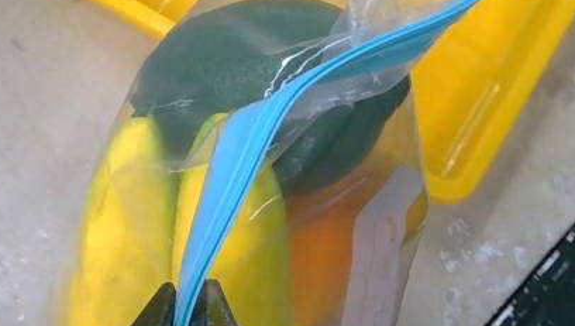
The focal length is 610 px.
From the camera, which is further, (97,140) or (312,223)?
(97,140)

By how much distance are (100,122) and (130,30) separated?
72 mm

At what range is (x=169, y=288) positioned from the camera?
0.420 ft

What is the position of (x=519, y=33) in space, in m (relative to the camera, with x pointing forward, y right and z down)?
(0.437, 0.158, -0.089)

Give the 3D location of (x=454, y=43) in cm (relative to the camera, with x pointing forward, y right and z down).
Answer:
(43.6, 11.4, -8.2)

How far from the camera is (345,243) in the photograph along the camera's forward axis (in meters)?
0.201

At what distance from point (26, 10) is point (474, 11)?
1.063 ft

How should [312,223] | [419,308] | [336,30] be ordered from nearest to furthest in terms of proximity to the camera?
[336,30], [312,223], [419,308]

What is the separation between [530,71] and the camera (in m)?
0.371

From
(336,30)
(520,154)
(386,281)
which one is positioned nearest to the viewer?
(336,30)

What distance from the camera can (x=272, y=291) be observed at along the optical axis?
0.178 meters

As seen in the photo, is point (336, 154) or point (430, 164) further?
point (430, 164)

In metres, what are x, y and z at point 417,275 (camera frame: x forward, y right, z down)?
(0.399, 0.083, 0.073)

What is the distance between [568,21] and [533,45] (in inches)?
0.92

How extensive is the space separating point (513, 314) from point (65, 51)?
1.158 feet

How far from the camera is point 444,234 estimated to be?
40.6 cm

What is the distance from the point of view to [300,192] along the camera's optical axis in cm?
18.2

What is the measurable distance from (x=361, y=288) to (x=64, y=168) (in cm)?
27.2

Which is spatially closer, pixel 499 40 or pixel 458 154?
pixel 458 154

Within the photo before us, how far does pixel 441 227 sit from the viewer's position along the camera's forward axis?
1.333 ft

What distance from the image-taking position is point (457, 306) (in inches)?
15.57

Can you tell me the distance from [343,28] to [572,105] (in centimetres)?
31.6

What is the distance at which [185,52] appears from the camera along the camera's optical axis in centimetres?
17.6
